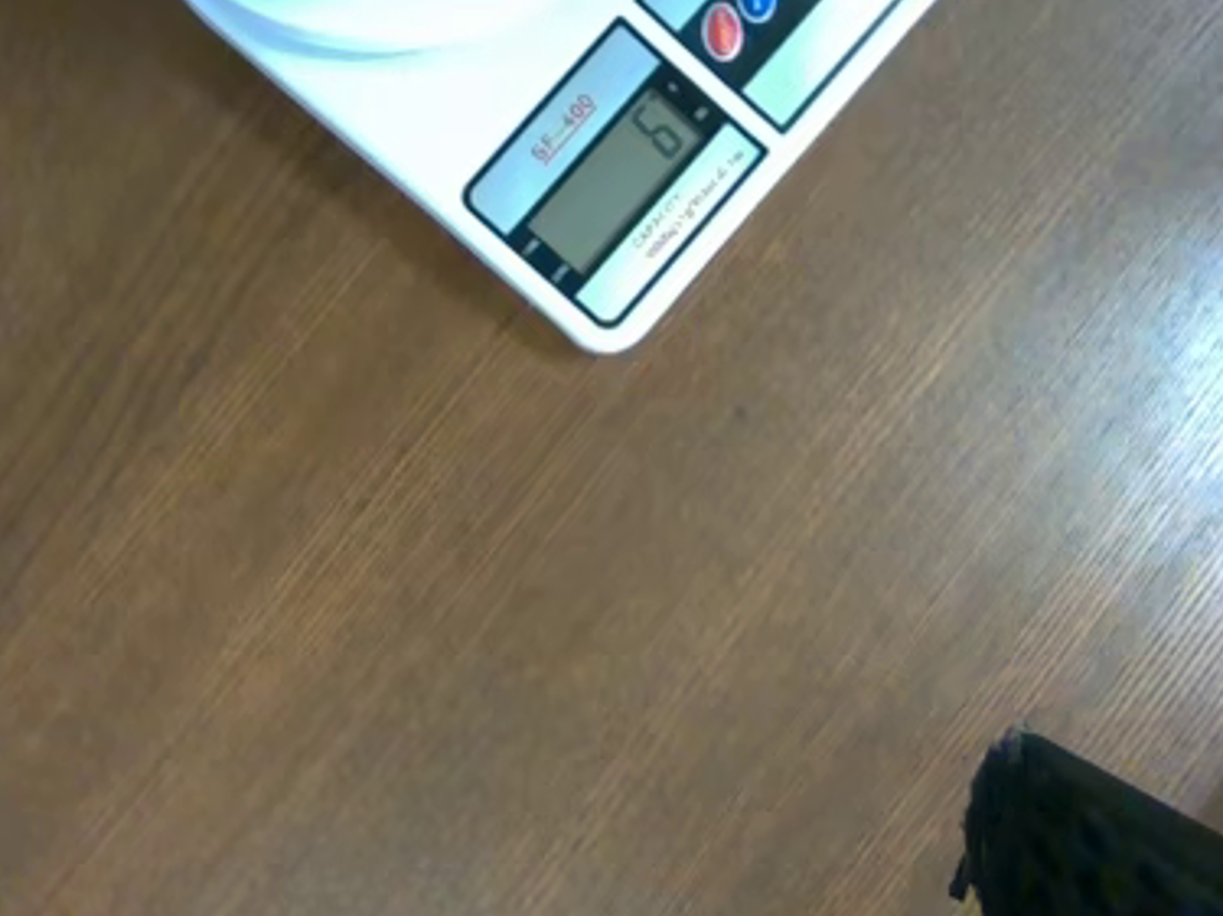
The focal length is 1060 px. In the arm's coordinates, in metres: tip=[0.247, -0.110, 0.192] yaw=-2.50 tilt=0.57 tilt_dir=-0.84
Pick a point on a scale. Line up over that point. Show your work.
Scale: at (582, 70)
Where the gripper would land: (530, 609)
Error right in the image ≈ 0.013 m
Error up in the image ≈ 0.146 m
Image right, in the arm's axes = (cos(yaw), sin(yaw)) = (cos(-2.50), sin(-2.50)) = (-0.801, -0.598)
Image up, in the arm's axes = (-sin(yaw), cos(yaw)) = (0.598, -0.801)
Move = error right × image right + error up × image up = 0.013 × (-0.801, -0.598) + 0.146 × (0.598, -0.801) = (0.077, -0.125) m
New position = tip + move = (0.247, -0.110) + (0.077, -0.125) = (0.324, -0.235) m
Distance to move = √(0.077² + (-0.125)²) = 0.147 m
Lined up before the move (within 0.02 m)? 0.147 ≥ 0.02, so no
